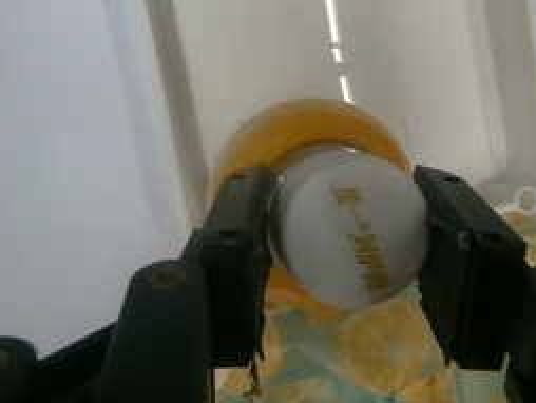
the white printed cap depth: 90 millimeters
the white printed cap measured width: 30 millimeters
